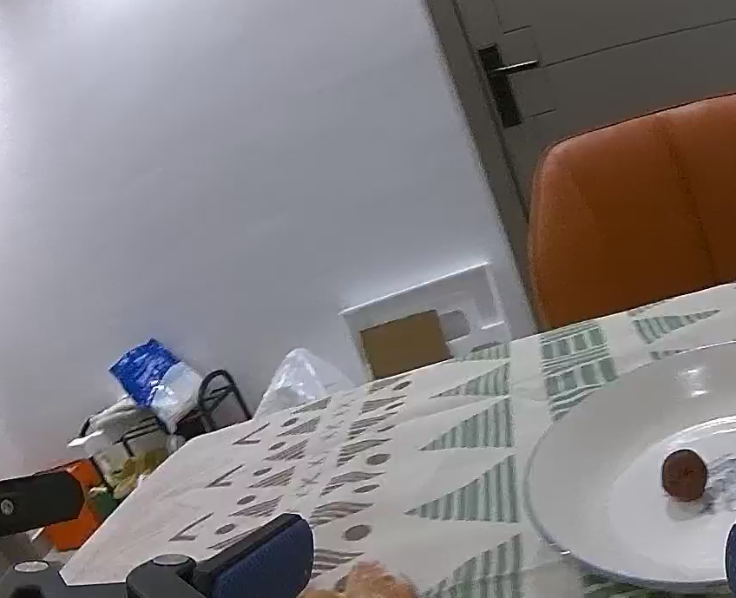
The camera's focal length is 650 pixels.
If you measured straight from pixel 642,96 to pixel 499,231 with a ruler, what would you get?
My estimate is 1.8 feet.

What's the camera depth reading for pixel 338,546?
About 1.3 feet.

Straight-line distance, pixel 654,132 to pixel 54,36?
Roughly 6.6 feet in a straight line.

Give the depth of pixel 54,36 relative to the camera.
6.4 feet, roughly.

